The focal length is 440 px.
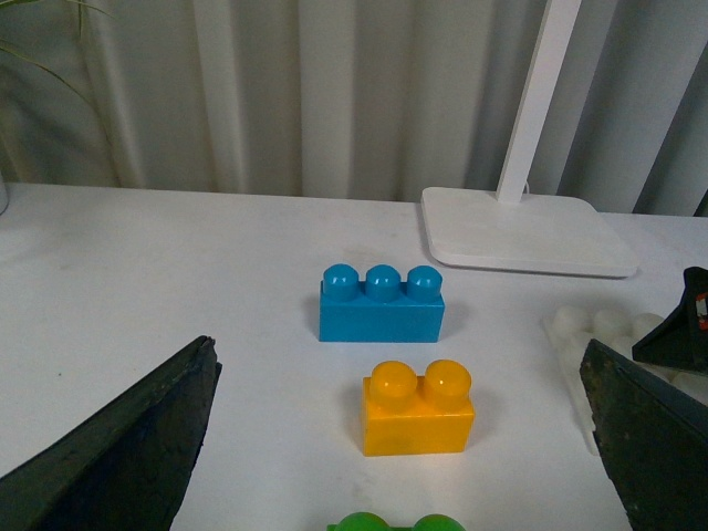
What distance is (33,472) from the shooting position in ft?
0.20

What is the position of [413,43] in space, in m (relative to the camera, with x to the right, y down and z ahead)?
(0.074, -0.282, 0.542)

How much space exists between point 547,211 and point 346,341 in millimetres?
326

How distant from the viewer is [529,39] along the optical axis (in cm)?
52.4

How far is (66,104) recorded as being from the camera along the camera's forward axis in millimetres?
561

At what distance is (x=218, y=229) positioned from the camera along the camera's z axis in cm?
48.9

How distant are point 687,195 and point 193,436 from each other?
716 millimetres

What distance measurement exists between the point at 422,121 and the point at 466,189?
0.11 metres

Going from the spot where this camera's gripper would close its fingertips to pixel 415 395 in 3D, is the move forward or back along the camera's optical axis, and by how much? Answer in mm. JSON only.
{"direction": "forward", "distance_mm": 151}

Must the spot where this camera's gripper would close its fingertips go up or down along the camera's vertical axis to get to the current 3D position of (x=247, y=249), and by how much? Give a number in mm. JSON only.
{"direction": "up", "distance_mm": 41}

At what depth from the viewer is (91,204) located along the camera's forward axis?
1.709 ft

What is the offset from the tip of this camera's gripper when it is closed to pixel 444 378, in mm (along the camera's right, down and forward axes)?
(40, 41, 145)

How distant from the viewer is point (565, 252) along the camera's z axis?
0.45 metres

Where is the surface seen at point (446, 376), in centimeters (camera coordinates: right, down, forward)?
(5.2, 5.9, 24.7)

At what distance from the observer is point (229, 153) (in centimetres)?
58.0

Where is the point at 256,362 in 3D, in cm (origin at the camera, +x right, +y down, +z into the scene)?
(-7.2, 6.7, 32.5)

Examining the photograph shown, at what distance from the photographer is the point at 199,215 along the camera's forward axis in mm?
516

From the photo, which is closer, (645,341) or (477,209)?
(645,341)

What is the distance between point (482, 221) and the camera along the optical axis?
1.627 feet

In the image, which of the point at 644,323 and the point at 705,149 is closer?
the point at 644,323

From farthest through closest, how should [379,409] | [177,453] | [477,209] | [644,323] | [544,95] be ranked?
1. [477,209]
2. [544,95]
3. [644,323]
4. [379,409]
5. [177,453]

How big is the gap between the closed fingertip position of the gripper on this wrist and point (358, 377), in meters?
0.22

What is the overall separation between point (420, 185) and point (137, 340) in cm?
42.4

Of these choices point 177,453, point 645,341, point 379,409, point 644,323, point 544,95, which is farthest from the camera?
point 544,95

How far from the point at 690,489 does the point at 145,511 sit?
0.296 ft

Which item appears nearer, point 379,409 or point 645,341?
point 379,409

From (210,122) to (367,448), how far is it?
0.47 metres
